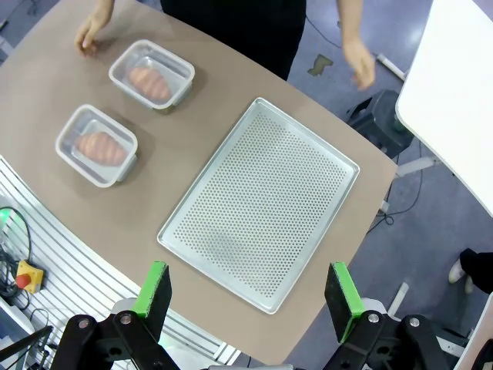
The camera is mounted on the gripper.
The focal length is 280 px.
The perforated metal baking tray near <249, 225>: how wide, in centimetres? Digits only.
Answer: 30.8
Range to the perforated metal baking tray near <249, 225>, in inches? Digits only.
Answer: 23.8
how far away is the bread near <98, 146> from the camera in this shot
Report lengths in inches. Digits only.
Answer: 21.6
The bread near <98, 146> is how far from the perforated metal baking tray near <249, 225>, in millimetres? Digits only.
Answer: 378
